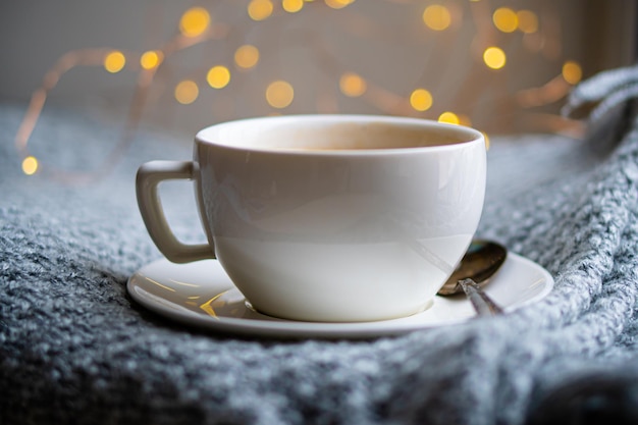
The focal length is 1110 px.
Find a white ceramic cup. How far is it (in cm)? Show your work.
Location: (329, 210)
Edge pixels: (140, 207), (479, 213)
Apparent span = sqrt((479 - 140)^2 + (213 - 207)^2) = 339 px
True span ≈ 11.4 cm
Depth = focal length * true span / apparent span = 1110 * 11.4 / 339 = 37.3 cm
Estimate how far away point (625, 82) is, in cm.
56.9
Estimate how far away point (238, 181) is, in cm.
37.0
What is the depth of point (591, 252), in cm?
40.6
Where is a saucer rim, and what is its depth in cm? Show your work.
Location: (319, 326)
Edge pixels: (136, 302), (551, 289)
Apparent span = sqrt((551 - 136)^2 + (302 - 289)^2) = 415 px
True span ≈ 13.4 cm
Depth = focal length * true span / apparent span = 1110 * 13.4 / 415 = 35.8 cm
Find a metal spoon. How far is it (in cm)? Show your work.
Location: (477, 275)
Edge pixels: (474, 309), (487, 241)
Apparent span = sqrt((487 - 474)^2 + (309 - 241)^2) = 69 px
True span ≈ 2.8 cm
Depth = focal length * true span / apparent span = 1110 * 2.8 / 69 = 45.0 cm
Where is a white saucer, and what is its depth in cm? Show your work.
Location: (237, 317)
Edge pixels: (134, 299), (540, 299)
Apparent span = 540 - 134 = 406 px
True span ≈ 14.7 cm
Depth = focal length * true span / apparent span = 1110 * 14.7 / 406 = 40.2 cm
